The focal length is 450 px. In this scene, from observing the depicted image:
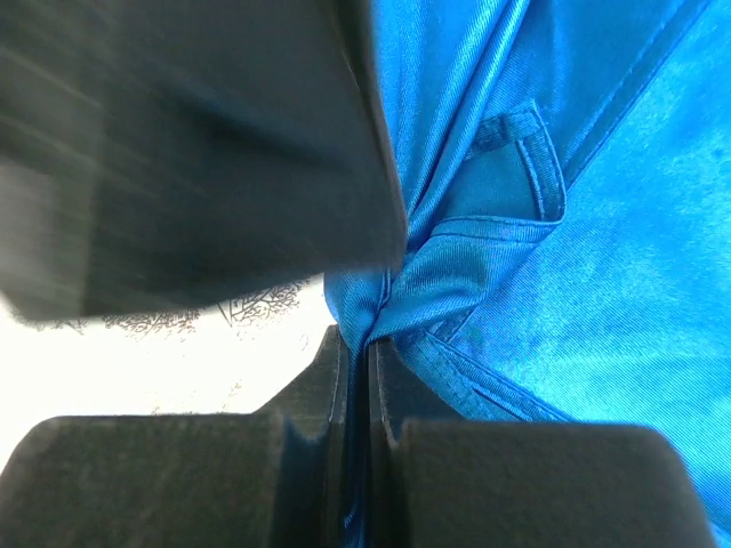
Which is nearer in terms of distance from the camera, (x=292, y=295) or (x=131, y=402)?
(x=292, y=295)

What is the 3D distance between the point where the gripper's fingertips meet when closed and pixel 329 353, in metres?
0.034

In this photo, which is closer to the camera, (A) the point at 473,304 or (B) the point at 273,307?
(A) the point at 473,304

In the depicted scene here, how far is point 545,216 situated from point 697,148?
43 mm

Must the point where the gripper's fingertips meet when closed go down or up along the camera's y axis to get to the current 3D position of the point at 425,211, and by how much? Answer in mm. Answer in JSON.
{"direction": "up", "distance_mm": 40}

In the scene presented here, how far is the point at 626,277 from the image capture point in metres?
0.130

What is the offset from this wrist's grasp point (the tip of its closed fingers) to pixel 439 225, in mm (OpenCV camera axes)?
(24, -36, -12)

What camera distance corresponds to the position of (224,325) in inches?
6.93

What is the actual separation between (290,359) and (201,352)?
0.133ft

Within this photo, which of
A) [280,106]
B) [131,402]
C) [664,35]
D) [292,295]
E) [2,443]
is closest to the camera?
[280,106]

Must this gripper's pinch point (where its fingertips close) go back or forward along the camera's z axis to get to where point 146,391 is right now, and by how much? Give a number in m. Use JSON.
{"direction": "forward", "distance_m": 0.043}

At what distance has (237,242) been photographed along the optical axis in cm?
6.7

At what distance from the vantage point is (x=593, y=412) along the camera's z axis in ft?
0.440

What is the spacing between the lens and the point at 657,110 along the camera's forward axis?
12.2cm

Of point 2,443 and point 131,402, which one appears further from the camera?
point 2,443

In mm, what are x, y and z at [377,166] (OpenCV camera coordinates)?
(2, -23, 93)

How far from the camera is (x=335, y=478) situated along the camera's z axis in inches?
1.98

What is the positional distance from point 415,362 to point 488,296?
0.030 metres

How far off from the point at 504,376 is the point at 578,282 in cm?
3.6

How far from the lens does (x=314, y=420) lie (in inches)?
2.93

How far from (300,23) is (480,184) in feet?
0.278

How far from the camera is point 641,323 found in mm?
130

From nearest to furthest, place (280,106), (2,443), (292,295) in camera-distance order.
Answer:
1. (280,106)
2. (292,295)
3. (2,443)

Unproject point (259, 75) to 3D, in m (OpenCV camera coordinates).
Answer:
(-0.015, -0.028, 0.062)

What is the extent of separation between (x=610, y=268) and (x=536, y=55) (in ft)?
0.218

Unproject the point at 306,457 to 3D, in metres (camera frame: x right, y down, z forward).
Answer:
(-0.006, 0.017, 0.043)

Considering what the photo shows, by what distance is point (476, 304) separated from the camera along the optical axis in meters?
0.133
